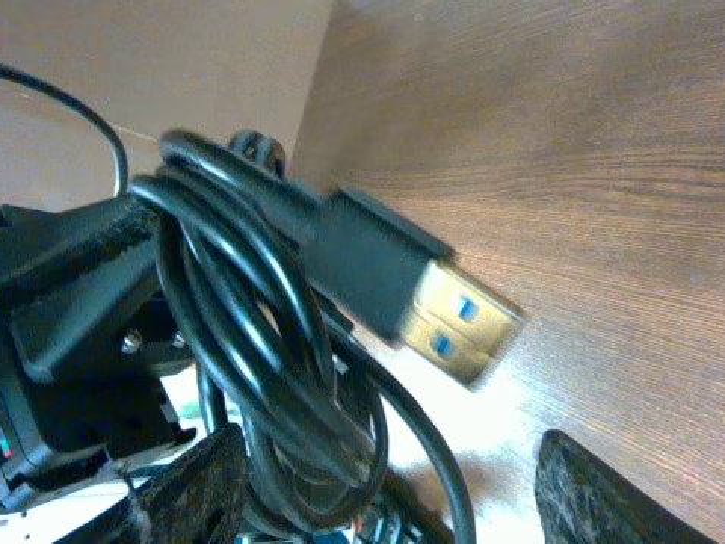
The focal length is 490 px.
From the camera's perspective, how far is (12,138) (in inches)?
32.19

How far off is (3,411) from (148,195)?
81mm

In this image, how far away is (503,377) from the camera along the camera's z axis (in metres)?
0.425

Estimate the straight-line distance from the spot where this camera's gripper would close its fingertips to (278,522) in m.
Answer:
0.060

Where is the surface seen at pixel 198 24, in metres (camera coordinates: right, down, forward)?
(-0.297, -0.450, 0.909)

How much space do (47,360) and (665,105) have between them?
404 mm

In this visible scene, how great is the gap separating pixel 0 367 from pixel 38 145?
2.773 feet

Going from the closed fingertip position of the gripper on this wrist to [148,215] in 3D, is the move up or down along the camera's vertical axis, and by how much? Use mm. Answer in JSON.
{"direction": "up", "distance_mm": 51}

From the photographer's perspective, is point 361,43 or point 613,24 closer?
point 613,24

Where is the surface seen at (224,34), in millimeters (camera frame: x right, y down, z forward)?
(-257, -445, 931)

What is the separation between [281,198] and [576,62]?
0.424 meters

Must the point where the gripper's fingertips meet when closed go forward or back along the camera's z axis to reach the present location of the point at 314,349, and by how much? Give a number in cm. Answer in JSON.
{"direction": "forward", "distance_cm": 1.8}

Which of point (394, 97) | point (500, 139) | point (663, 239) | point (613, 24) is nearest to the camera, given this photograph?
point (663, 239)

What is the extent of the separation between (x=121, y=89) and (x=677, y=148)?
868mm

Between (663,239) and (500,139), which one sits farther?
(500,139)

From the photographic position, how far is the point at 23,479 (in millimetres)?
141

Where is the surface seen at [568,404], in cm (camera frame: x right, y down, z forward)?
(15.8, 10.1, 36.5)

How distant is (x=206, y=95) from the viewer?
36.73 inches

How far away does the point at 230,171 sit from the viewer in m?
0.111

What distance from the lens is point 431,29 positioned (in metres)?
0.661

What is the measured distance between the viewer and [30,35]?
80.8 centimetres

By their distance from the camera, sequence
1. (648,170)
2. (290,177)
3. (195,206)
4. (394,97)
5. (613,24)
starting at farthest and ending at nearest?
(290,177) > (394,97) > (613,24) > (648,170) > (195,206)

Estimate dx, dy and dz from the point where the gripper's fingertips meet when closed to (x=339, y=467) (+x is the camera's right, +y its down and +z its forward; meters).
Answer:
(-0.012, 0.012, 0.023)

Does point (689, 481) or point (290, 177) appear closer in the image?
point (689, 481)

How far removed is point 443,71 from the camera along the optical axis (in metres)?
0.612

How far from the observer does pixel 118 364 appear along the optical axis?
158 mm

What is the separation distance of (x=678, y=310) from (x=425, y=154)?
0.368 meters
